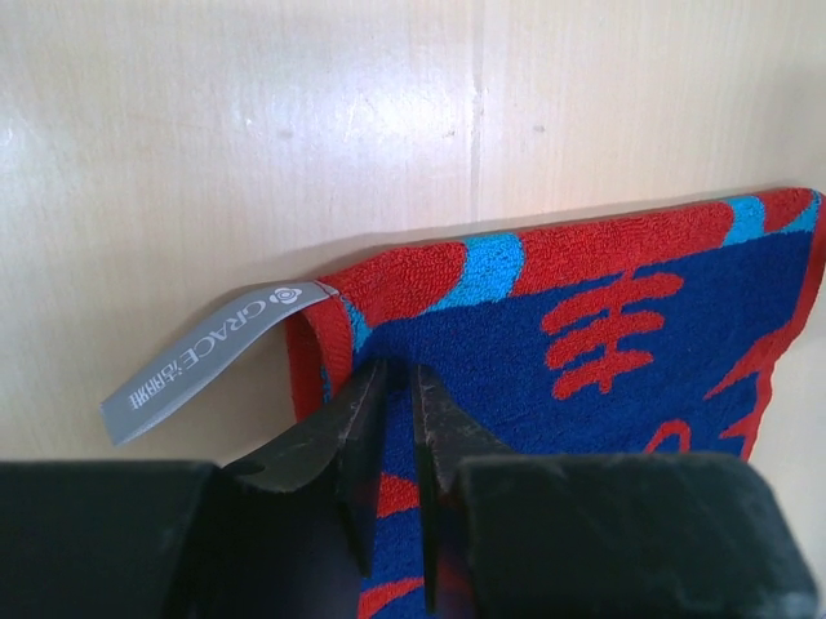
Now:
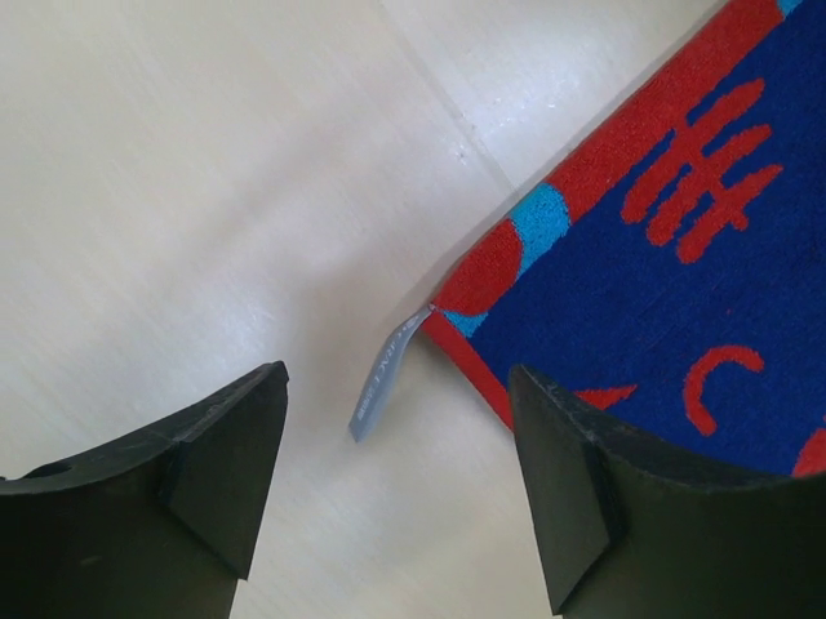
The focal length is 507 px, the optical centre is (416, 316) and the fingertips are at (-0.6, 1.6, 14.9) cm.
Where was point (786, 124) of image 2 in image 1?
[672, 327]
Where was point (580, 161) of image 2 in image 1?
[557, 241]
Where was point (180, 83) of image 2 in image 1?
out of view
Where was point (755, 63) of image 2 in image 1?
[690, 265]
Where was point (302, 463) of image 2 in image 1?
out of view
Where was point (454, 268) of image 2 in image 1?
[376, 258]
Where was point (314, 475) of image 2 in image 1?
out of view
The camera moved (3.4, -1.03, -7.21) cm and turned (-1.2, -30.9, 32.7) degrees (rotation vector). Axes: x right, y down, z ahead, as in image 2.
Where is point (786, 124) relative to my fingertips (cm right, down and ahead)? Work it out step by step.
Match in image 1: (672, 327)
Lens distortion: small
Corrected for the turn = (672, 327) rotated by (1.2, 30.9, -32.7) degrees = (1120, -19)
Parallax in x = 1120 − 786 = 334 px
Pixels from centre = 1120 − 416 = 704 px
Depth = (focal length × move right − pixels from centre × move ahead) ÷ parallax = (507 × 3.4 − 704 × (-7.21)) ÷ 334 = (1723.8 − (-5075.84)) ÷ 334 = 6799.64 ÷ 334 = 20.4 cm
Right of the camera ≈ 15.1 cm
Down from the camera ≈ -7.9 cm
From the fingertips = (right, down, depth) − fingertips = (15.1, -7.9, 20.4) − (-0.6, 1.6, 14.9) = (15.7, -9.5, 5.5) cm
Is that point where the fingertips would close? no
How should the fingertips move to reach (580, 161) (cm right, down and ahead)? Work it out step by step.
Match in image 1: (557, 241)
Lens distortion: small
Corrected for the turn = (557, 241) rotated by (1.2, 30.9, -32.7) degrees = (825, 22)
Parallax in x = 825 − 580 = 245 px
Pixels from centre = 825 − 416 = 409 px
Depth = (focal length × move right − pixels from centre × move ahead) ÷ parallax = (507 × 3.4 − 409 × (-7.21)) ÷ 245 = (1723.8 − (-2948.89)) ÷ 245 = 4672.69 ÷ 245 = 19.1 cm
Right of the camera = (x − centre x) × depth ÷ focal length = (580 − 416) × 19.1 ÷ 507 = 6.2 cm
Down from the camera = (y − centre y) × depth ÷ focal length = (161 − 316) × 19.1 ÷ 507 = -5.8 cm
From the fingertips = (right, down, depth) − fingertips = (6.2, -5.8, 19.1) − (-0.6, 1.6, 14.9) = (6.8, -7.4, 4.2) cm
Is that point where the fingertips would close? no
